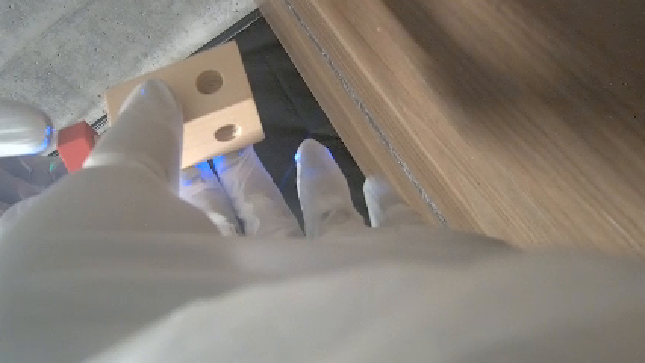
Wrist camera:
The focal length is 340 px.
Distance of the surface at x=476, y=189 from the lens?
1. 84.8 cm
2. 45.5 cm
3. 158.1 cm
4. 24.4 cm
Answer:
4. 24.4 cm
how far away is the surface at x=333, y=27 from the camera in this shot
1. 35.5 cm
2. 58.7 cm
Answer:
1. 35.5 cm
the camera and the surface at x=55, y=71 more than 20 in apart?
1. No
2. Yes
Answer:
2. Yes
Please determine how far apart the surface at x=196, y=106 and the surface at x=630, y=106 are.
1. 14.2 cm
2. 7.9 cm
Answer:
1. 14.2 cm
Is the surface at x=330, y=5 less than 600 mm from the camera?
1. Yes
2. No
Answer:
1. Yes
